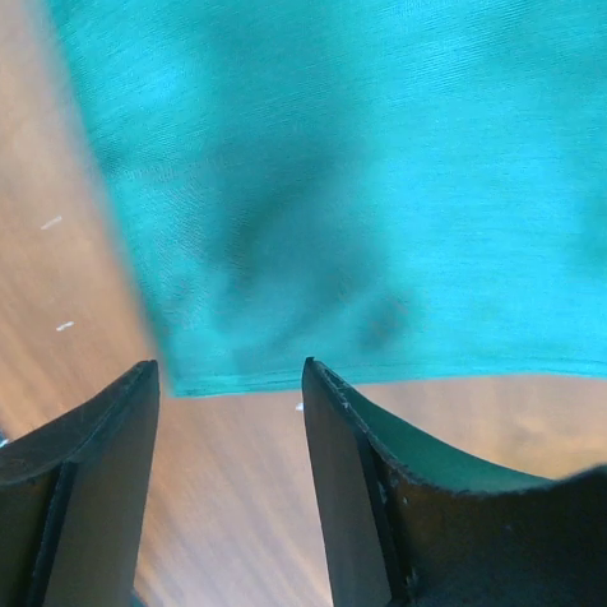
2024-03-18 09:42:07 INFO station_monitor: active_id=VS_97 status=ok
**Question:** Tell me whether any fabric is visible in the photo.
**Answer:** Yes, there is.

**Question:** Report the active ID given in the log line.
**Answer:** VS_97

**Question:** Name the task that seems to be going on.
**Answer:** Possibly picking up or folding a cloth.

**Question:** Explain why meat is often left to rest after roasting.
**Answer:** Resting helps the meat hold on to its juices when it is cut.

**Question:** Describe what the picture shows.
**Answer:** Two dark gripper fingers are positioned near the edge of a turquoise cloth lying on a brown wood-look surface.

**Question:** What side-to-side motion aligns the claw with the napkin at column 365, row 162? Reply in plain English.
**Answer:** 0.043 m to the right.

